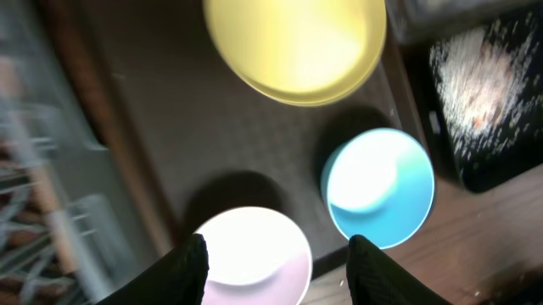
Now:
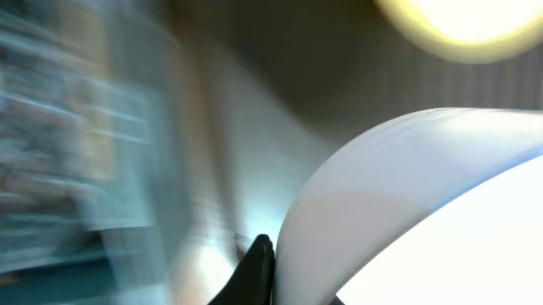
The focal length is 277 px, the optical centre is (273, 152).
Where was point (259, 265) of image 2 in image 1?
on the gripper
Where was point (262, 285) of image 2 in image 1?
on the gripper
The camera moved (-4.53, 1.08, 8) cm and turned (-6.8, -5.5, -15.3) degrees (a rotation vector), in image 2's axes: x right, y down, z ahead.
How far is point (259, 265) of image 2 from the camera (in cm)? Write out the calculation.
Match in image 1: it moves with the camera, so can't triangulate
Estimated depth ~ 7.2 cm
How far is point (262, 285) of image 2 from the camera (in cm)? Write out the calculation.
Match in image 1: it moves with the camera, so can't triangulate
Estimated depth ~ 6.5 cm
